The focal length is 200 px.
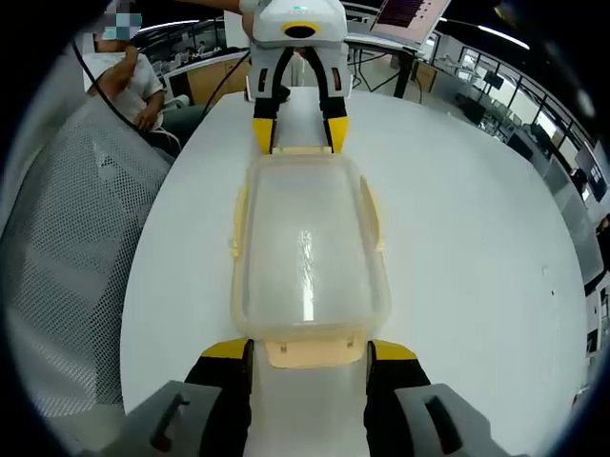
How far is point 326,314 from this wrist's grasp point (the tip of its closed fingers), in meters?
0.008

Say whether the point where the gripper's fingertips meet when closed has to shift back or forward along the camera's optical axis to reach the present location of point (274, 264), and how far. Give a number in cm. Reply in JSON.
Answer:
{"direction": "forward", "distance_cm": 2.2}

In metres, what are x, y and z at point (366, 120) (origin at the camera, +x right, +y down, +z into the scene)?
(0.097, -0.199, 0.270)

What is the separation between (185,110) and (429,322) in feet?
3.11

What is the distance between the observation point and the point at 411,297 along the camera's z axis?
5.47 inches

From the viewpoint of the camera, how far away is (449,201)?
0.19m

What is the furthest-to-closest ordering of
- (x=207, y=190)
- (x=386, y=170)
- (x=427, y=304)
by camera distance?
(x=386, y=170) > (x=207, y=190) > (x=427, y=304)

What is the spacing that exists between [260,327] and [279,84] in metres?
0.22

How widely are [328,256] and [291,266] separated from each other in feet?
0.10

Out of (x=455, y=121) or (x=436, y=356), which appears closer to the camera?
(x=436, y=356)

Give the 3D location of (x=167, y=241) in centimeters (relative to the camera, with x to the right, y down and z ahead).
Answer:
(-13.1, -0.2, 15.7)

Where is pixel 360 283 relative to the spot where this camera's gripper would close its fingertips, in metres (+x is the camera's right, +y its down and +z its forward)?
(0.029, -0.025, 0.017)

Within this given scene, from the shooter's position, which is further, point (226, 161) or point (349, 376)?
point (226, 161)

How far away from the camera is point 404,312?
133mm

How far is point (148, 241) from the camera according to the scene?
15.6cm

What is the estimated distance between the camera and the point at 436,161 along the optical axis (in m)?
0.23

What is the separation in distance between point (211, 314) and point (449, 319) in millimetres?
191

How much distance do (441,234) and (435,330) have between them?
9.6cm

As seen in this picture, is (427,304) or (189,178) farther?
(189,178)

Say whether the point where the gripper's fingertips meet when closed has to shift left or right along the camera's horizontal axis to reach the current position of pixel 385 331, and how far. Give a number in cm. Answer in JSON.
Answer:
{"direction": "right", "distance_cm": 4.5}

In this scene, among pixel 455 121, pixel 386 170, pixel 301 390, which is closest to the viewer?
pixel 301 390

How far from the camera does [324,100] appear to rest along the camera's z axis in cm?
16.1

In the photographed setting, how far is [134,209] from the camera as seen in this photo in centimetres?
17.1

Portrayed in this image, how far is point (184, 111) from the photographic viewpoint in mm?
569

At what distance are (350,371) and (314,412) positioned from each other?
0.04 meters

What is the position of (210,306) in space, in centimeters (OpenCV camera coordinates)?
(-7.2, 4.7, 13.2)

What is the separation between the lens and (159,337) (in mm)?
116
